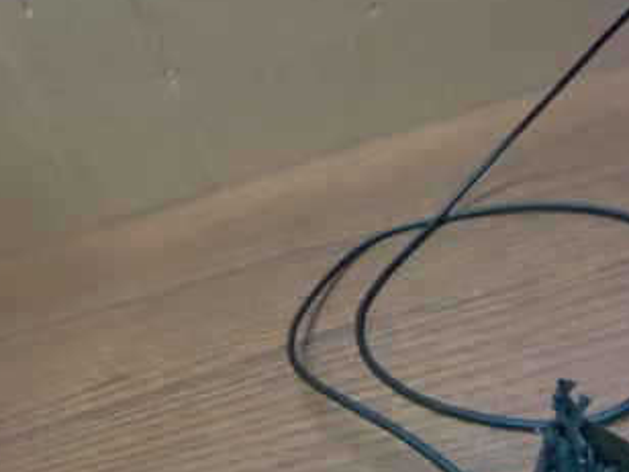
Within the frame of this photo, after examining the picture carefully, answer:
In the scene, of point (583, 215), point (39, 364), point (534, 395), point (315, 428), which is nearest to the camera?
point (534, 395)

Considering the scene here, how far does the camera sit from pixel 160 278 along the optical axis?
0.54m

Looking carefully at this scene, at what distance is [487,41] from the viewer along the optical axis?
0.58 meters

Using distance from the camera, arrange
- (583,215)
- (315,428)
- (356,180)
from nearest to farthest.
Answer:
(315,428) → (583,215) → (356,180)

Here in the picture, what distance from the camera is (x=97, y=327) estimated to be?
0.50m

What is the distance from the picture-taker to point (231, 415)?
37.5 centimetres

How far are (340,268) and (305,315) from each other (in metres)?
0.05

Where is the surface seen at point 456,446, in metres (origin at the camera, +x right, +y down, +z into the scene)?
(0.063, 0.095, 0.316)

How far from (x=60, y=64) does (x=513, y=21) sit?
0.41m

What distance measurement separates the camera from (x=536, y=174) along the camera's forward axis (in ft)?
1.60

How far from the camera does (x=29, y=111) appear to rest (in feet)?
2.02

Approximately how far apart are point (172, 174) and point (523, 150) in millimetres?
323

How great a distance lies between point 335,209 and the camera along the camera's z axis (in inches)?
21.18

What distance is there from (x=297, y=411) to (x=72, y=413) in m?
0.16

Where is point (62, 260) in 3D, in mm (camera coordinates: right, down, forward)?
(-249, 25, 628)

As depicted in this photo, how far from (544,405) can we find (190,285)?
278mm

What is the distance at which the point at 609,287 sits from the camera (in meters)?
0.37

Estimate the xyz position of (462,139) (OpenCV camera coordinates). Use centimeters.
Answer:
(12.0, -8.0, 56.6)

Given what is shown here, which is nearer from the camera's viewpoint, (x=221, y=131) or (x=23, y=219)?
(x=221, y=131)

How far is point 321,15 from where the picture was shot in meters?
0.57

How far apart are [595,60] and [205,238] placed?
1.191ft

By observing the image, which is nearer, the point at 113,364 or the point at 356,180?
the point at 113,364

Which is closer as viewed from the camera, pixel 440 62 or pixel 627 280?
pixel 627 280
